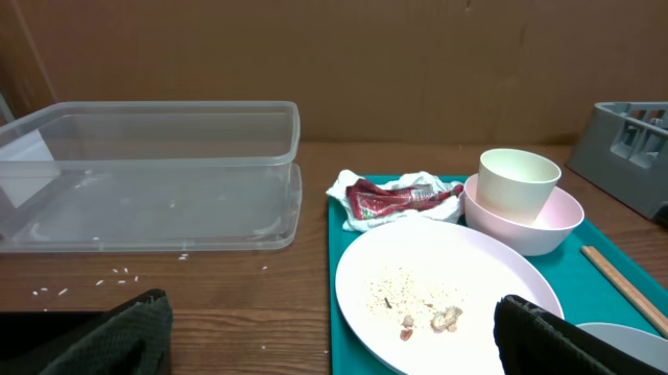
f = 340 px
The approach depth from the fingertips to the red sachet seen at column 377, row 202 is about 269 millimeters.
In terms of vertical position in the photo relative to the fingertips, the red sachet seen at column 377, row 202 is further up.
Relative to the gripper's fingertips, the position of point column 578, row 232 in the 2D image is higher.
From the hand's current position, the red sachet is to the right.
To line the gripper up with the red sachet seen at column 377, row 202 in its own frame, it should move 47 millimeters to the right and 111 millimeters down.
